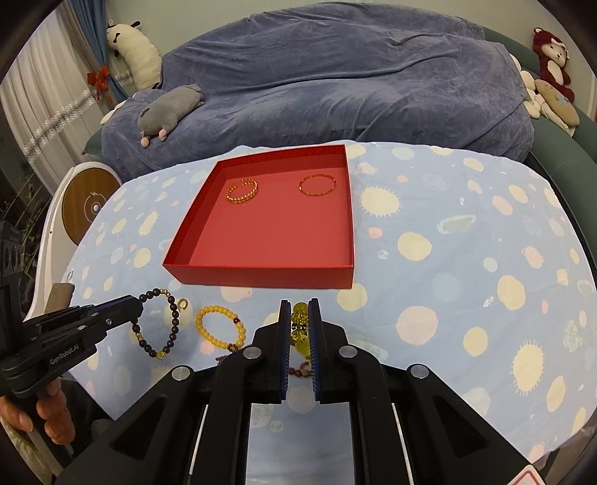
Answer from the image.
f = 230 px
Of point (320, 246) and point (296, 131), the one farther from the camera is point (296, 131).
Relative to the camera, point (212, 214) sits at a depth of 38.1 cm.
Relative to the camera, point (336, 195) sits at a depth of 35.1 cm.
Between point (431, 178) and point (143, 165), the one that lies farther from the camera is point (143, 165).
